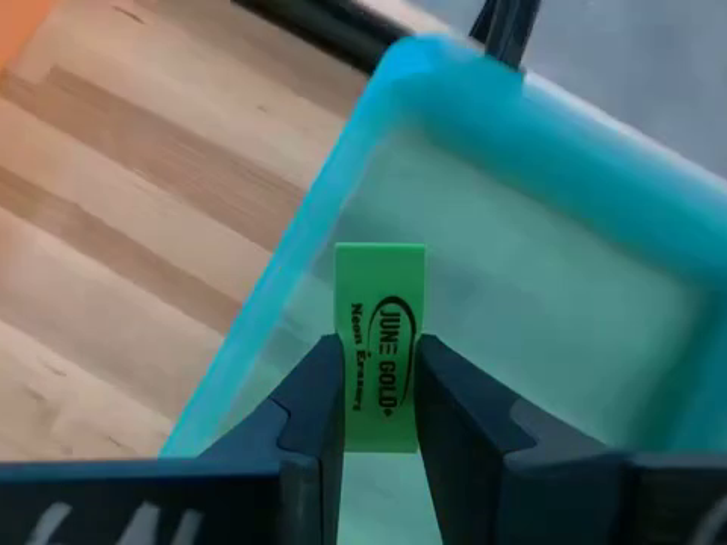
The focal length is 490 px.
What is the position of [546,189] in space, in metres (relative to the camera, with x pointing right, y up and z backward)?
(0.085, 0.039, -0.235)

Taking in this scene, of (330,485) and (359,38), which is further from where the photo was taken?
(359,38)

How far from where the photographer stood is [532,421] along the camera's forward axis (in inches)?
2.72

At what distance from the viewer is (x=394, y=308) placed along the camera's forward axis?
0.326ft

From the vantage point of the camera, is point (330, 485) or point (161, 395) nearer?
point (330, 485)

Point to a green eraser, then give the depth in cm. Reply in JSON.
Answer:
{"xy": [379, 347], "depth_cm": 10.0}

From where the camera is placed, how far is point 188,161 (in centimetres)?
22.8

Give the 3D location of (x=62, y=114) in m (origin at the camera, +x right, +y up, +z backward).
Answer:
(-0.144, 0.076, -0.225)

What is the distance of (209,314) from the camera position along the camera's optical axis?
0.220m

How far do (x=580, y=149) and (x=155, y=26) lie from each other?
0.204 m

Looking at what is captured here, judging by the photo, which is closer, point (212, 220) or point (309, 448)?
point (309, 448)

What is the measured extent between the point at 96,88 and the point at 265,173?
0.092 meters

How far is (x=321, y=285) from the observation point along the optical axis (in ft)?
0.743

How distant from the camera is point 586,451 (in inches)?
2.44

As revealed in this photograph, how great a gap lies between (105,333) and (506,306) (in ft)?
0.607

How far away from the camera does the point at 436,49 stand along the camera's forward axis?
0.175 metres

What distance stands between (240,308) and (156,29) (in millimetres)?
143

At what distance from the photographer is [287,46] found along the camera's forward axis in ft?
0.780
